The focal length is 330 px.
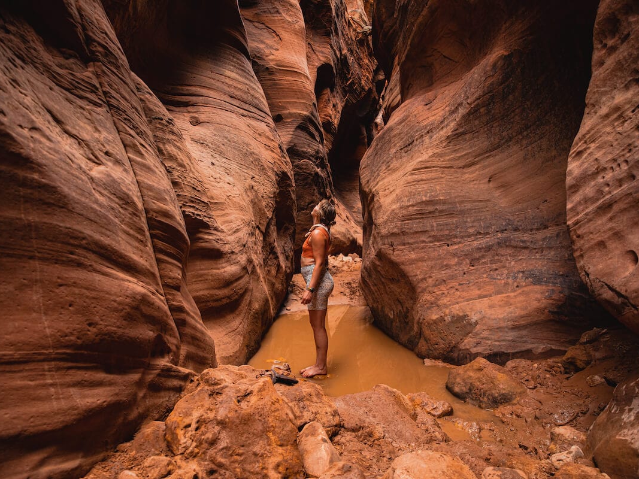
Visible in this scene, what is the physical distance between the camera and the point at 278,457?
130 cm

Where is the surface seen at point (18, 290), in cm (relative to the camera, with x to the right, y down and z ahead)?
(-103, 17, 112)

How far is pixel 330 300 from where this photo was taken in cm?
654

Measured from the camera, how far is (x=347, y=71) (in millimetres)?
13266

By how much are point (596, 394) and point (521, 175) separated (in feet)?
7.69

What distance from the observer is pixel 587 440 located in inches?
70.1

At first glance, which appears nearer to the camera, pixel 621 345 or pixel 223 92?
pixel 621 345

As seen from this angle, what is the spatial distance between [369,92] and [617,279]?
15.5m

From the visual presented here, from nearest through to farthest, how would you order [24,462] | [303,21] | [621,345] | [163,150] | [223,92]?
1. [24,462]
2. [621,345]
3. [163,150]
4. [223,92]
5. [303,21]

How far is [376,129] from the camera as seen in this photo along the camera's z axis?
18.7 m

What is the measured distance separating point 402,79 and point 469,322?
186 inches

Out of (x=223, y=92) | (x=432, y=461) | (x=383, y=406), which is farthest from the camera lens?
(x=223, y=92)

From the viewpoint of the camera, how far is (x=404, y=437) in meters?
1.75

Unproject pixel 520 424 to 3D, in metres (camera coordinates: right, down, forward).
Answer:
(1.29, 1.19, 2.14)

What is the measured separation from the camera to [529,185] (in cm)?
362

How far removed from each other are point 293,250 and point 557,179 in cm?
431

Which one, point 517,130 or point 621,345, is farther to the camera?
point 517,130

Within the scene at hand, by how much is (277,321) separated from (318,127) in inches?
230

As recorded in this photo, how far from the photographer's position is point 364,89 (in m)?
14.9

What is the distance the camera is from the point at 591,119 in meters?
2.28

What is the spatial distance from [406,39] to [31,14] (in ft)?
17.4

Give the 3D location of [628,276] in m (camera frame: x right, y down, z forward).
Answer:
(1.73, 0.21, 1.88)

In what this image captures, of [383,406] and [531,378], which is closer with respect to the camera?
[383,406]
